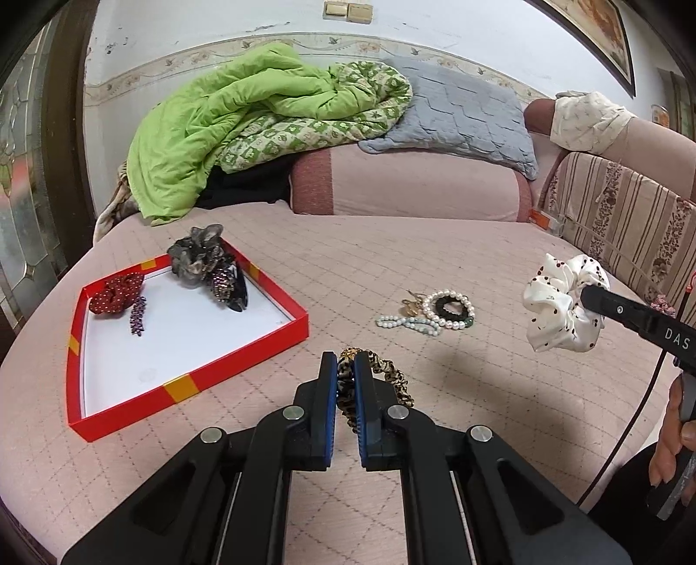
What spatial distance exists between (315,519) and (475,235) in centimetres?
63.8

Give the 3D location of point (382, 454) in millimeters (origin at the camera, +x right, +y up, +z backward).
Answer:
(10, -46, -65)

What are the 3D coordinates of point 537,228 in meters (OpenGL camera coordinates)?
(0.639, 0.209, -0.714)

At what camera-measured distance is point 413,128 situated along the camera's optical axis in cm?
60.6

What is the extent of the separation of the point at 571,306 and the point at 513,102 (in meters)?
1.02

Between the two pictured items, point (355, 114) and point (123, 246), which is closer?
point (123, 246)

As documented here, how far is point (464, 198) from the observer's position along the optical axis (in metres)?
0.70

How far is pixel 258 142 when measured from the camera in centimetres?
57.2

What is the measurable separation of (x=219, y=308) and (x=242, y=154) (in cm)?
47.5

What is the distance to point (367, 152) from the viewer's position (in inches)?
24.99

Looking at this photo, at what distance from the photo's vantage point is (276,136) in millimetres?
572

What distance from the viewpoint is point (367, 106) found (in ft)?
1.91

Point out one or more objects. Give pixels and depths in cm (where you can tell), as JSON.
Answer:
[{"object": "red scrunchie", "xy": [115, 296], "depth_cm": 23.8}, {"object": "white scrunchie", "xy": [561, 313], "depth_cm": 13.5}, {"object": "green quilt", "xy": [225, 127], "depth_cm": 54.8}, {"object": "purple clip", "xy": [138, 314], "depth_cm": 25.4}, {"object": "pink bolster", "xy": [413, 183], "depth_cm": 66.3}, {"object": "leopard-print scrunchie", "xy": [389, 374]}]

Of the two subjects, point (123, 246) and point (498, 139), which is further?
point (498, 139)

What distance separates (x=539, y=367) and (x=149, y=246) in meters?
0.69

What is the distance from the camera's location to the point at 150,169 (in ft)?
1.56

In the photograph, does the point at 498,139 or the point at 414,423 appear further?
the point at 498,139

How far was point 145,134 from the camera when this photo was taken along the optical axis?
49.4 centimetres
